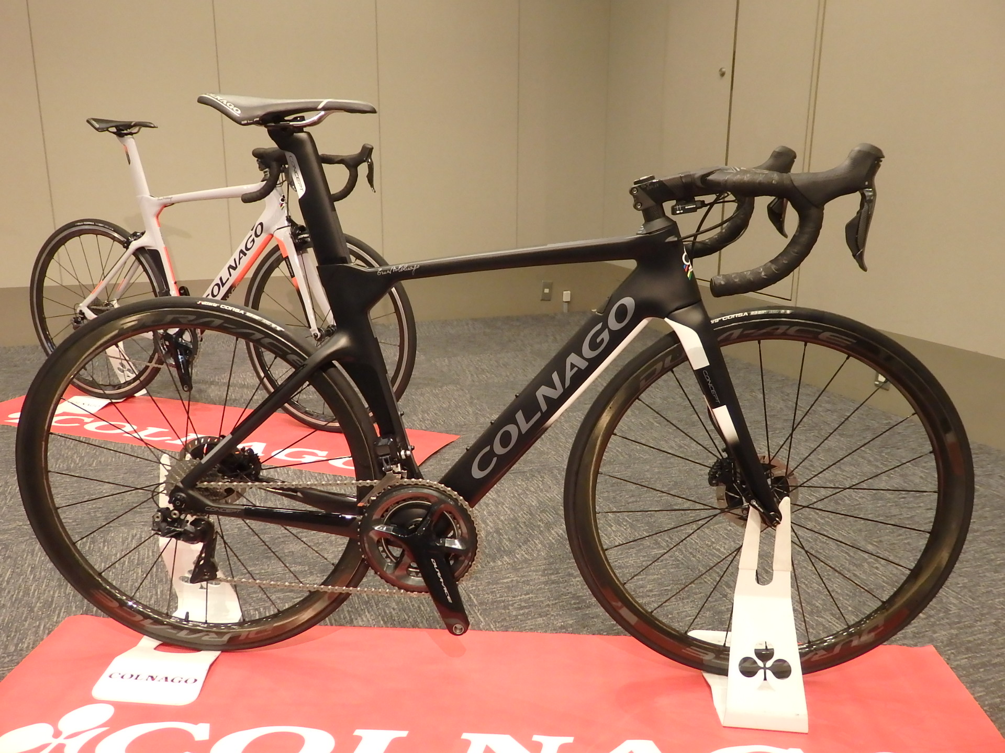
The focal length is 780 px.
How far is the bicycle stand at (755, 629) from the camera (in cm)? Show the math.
Endpoints: (751, 508), (768, 730)
Physical size ≈ 39.1 cm
Apparent size = √((768 - 751)² + (730 - 508)²) = 223 px
Depth = focal length · physical size / apparent size = 780 · 39.1 / 223 = 136.8 cm
